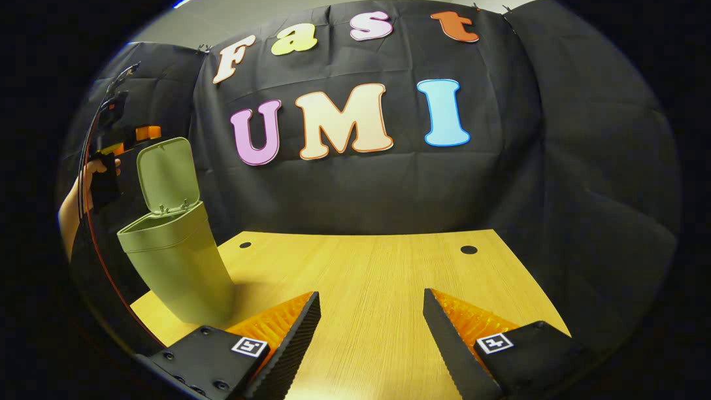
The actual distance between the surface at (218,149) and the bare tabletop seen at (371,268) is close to 0.926 m.
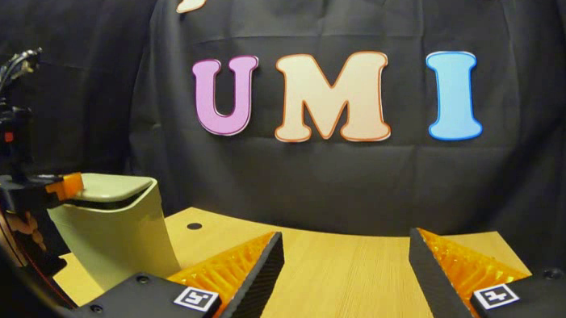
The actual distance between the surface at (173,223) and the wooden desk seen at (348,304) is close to 0.629 m.
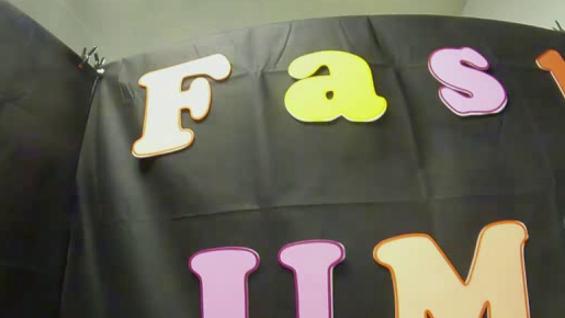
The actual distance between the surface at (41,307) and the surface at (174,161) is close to 0.481 m.
